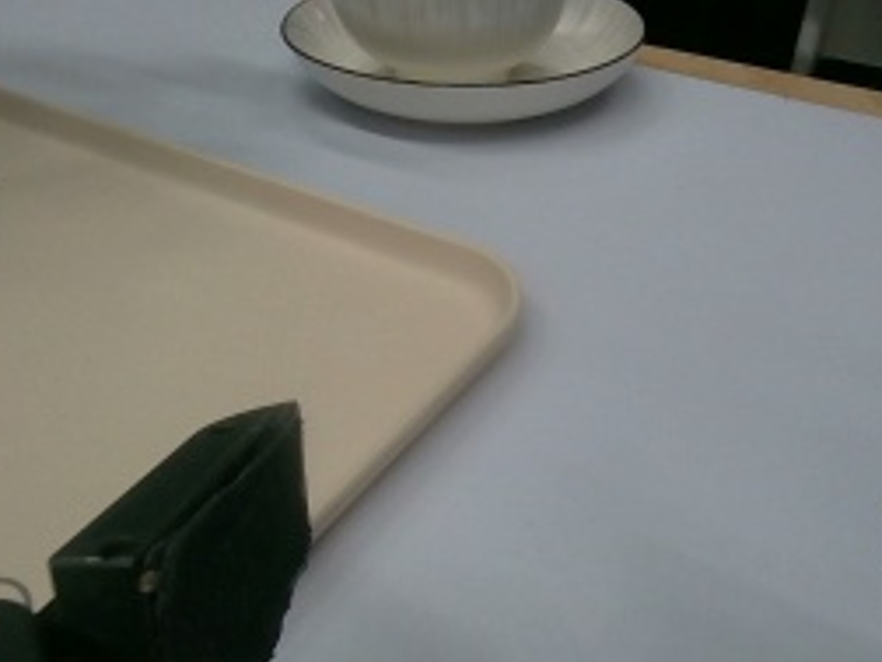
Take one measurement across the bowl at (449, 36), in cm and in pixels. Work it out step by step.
Real size ≈ 8.7 cm
Edges: (351, 38), (547, 38)
Apparent size = 547 − 351 = 196 px
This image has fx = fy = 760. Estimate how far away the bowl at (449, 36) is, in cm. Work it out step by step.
Distance from the camera = focal length × real size / apparent size = 760 × 8.7 / 196 = 33.7 cm
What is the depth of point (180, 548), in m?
0.07
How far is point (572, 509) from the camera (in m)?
0.19
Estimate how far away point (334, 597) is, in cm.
17.4
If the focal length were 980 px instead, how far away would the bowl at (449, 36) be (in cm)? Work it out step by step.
Distance from the camera = focal length × real size / apparent size = 980 × 8.7 / 196 = 43.5 cm
